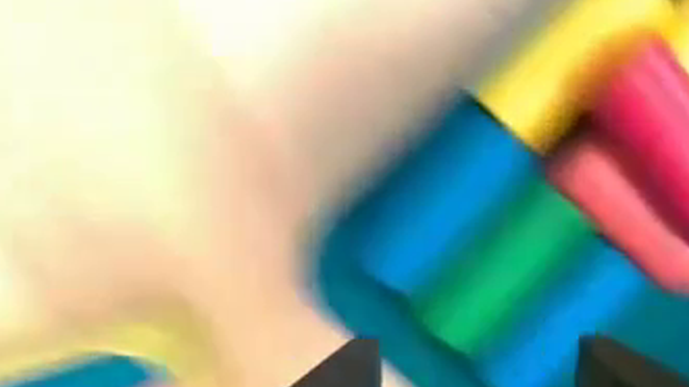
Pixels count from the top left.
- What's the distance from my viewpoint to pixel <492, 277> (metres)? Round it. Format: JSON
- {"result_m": 0.21}
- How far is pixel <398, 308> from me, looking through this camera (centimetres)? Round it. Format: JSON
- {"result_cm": 21}
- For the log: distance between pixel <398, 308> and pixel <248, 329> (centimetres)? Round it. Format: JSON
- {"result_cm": 6}
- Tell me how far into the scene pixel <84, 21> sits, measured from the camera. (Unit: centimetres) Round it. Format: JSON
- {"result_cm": 23}
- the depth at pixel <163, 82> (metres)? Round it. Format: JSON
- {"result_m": 0.23}
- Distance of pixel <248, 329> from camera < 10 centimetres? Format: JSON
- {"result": false}
